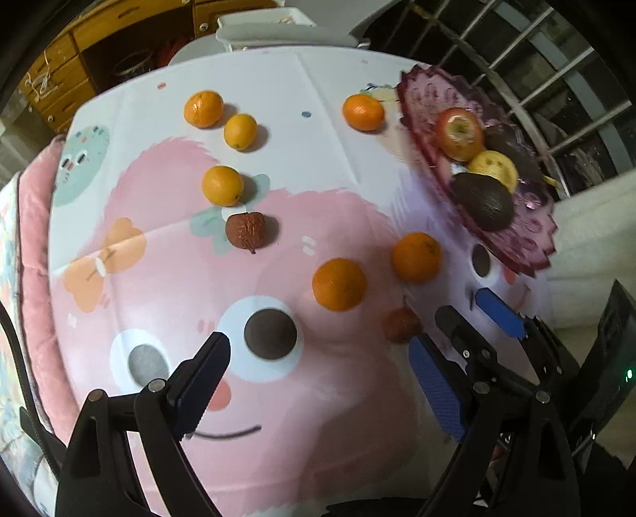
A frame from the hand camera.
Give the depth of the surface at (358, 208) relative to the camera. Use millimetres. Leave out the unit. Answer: 218
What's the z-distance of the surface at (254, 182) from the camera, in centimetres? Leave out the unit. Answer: 20.1
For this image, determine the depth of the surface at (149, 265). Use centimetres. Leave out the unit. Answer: 17.1
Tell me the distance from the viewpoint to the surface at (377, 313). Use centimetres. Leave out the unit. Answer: 20.6
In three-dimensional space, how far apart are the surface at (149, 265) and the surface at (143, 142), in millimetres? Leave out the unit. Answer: 138
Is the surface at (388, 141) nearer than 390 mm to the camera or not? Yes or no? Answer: Yes
